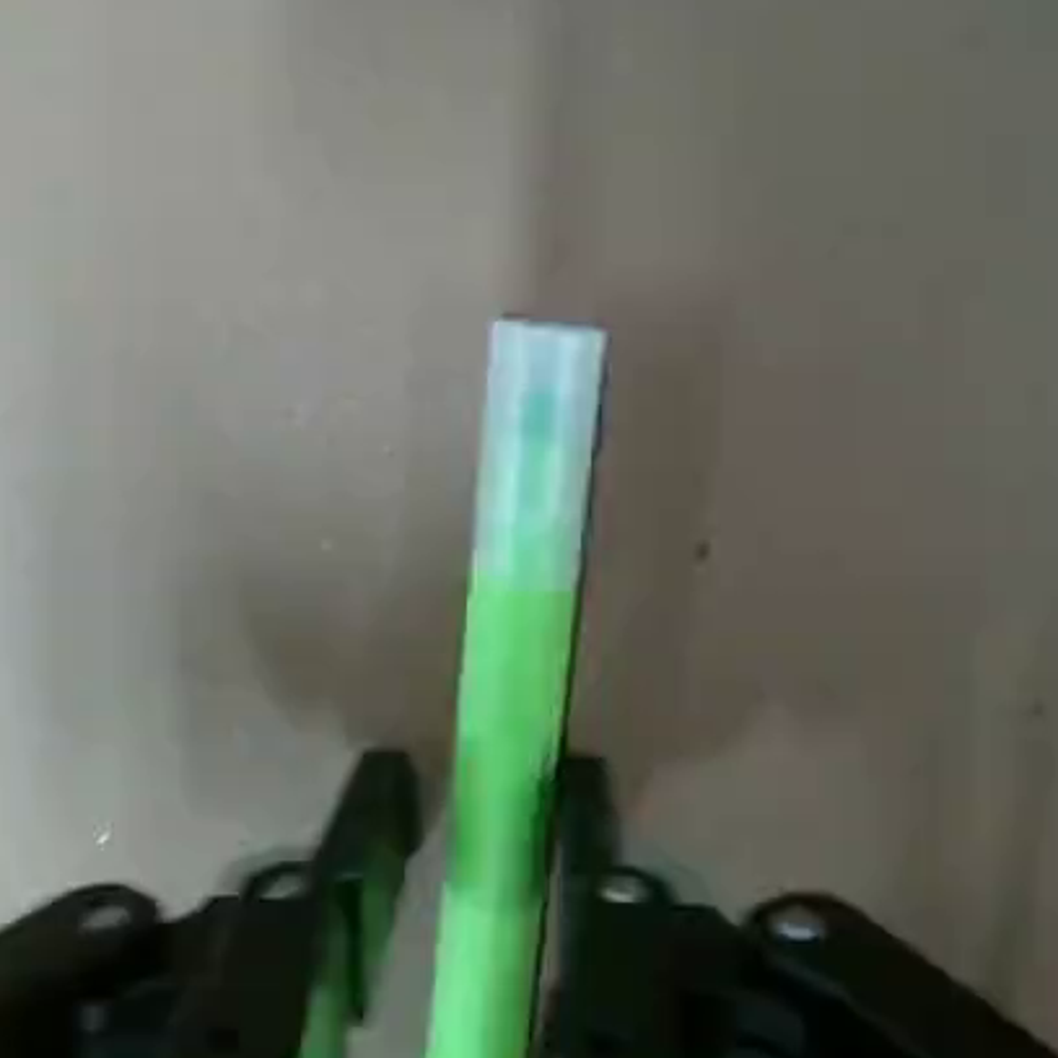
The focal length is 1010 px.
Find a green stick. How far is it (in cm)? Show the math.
Location: (543, 364)
Endpoints: (460, 703), (564, 713)
Size in the image = √((564 - 460)² + (713 - 703)²) = 104 px
Physical size ≈ 1.4 cm
Depth = focal length × physical size / size in the image = 1010 × 1.4 / 104 = 13.6 cm
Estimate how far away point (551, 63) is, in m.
0.130
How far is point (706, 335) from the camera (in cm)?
13.6
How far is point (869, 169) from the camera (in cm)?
13.1
